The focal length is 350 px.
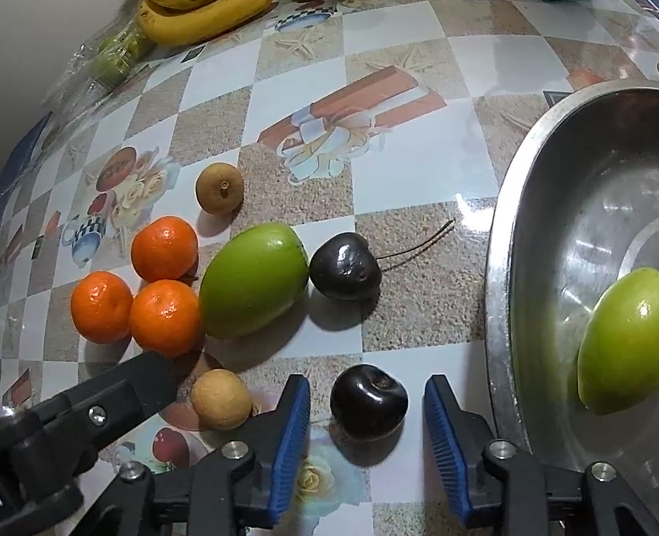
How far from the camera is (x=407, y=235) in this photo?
148mm

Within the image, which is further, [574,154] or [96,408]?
[574,154]

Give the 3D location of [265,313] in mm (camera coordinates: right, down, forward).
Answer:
(-25, 17, 133)

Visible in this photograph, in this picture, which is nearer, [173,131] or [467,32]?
[467,32]

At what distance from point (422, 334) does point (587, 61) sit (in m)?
0.203

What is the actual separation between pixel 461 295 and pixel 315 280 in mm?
58

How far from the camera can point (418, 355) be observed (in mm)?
130

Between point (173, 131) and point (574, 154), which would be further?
point (173, 131)

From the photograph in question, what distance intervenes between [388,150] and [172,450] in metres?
0.186

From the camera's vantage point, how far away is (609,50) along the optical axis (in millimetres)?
146

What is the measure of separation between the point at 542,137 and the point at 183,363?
19.1 centimetres

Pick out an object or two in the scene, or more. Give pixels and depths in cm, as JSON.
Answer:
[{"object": "glossy round dark cherry", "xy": [368, 400], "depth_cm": 10.9}]

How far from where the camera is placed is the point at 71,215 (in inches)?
10.08

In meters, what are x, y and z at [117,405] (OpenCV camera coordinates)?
(-0.059, 0.036, 0.078)

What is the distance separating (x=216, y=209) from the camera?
0.563 ft

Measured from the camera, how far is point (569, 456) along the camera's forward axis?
0.092 meters

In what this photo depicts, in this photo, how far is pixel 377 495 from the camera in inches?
4.51

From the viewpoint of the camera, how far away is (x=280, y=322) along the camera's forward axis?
0.153 meters
